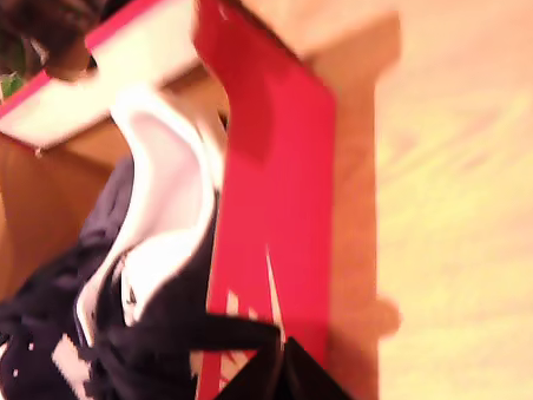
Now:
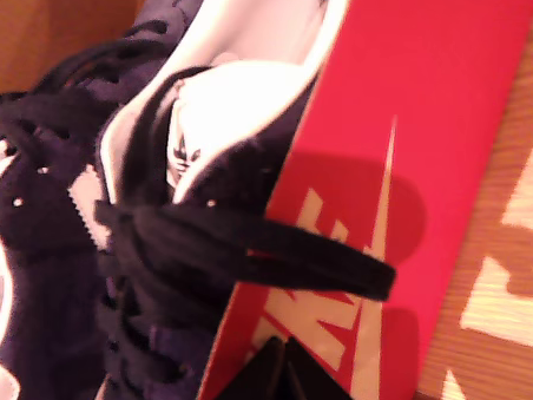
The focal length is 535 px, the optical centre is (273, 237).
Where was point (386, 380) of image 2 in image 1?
out of view
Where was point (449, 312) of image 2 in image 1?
hidden
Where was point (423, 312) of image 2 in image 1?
hidden
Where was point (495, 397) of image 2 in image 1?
out of view
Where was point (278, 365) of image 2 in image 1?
on the gripper
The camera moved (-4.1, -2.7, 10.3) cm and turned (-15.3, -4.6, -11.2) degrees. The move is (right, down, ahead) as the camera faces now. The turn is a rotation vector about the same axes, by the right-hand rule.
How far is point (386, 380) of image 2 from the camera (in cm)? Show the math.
Same point in image 1: out of view, so can't triangulate
Depth: about 16.5 cm
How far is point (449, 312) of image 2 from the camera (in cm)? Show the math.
Same point in image 1: hidden, so can't triangulate
Depth: about 18.0 cm
